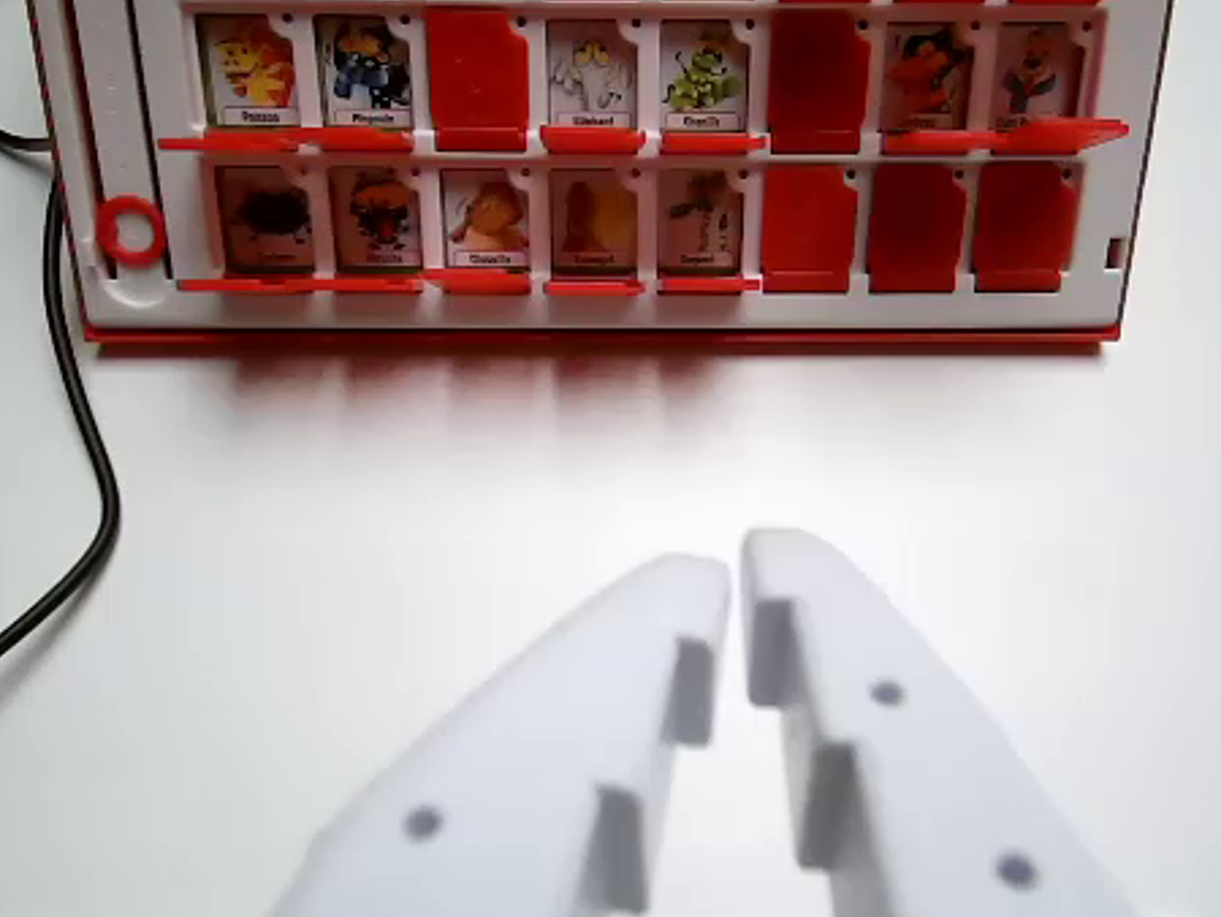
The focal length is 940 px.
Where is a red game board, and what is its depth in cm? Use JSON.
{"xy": [601, 90], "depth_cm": 26.5}
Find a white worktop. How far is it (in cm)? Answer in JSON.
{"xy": [1170, 470], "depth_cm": 27.3}
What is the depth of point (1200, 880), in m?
0.22
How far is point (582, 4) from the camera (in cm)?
25.2
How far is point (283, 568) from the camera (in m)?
0.25
